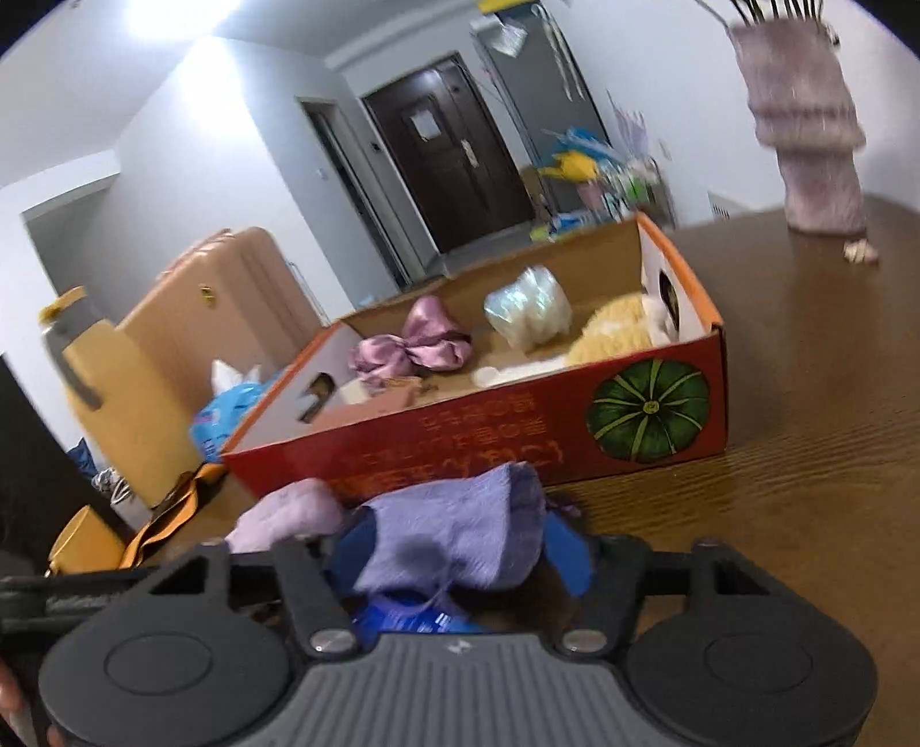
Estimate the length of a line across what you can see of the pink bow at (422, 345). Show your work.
True span ≈ 9.3 cm
Edges: (372, 383), (454, 322)
Apparent span = √((454 - 372)² + (383 - 322)²) = 102 px
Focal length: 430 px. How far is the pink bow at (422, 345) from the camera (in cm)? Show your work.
Depth = focal length × true span / apparent span = 430 × 9.3 / 102 = 39.2 cm
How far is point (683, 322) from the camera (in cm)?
22.0
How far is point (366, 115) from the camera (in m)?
3.82
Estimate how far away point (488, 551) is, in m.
0.16
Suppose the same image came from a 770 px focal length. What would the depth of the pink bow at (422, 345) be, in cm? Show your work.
Depth = focal length × true span / apparent span = 770 × 9.3 / 102 = 70.2 cm
